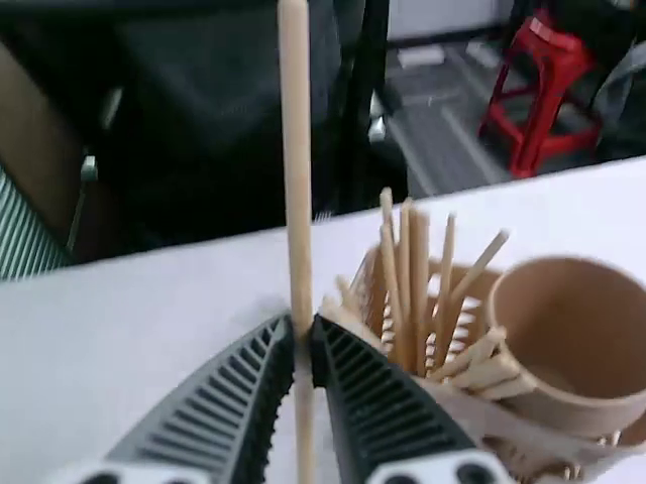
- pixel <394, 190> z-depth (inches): 35.8
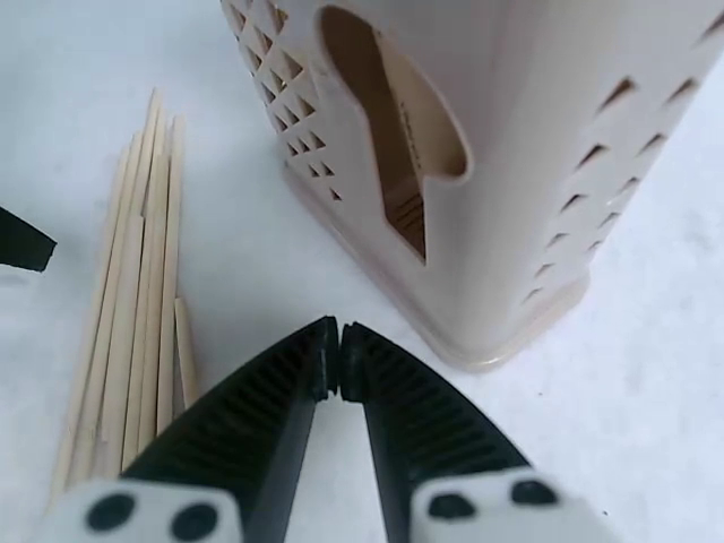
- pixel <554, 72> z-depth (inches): 2.9
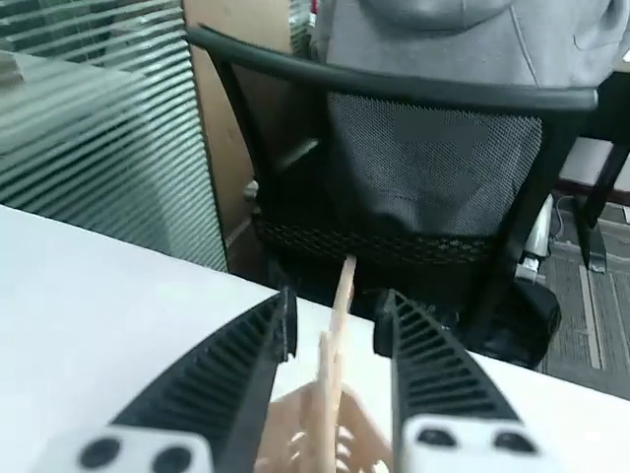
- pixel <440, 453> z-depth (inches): 2.8
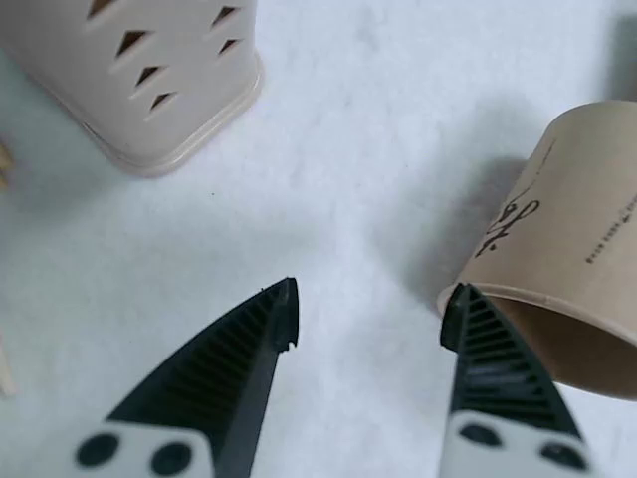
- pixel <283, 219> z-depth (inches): 7.0
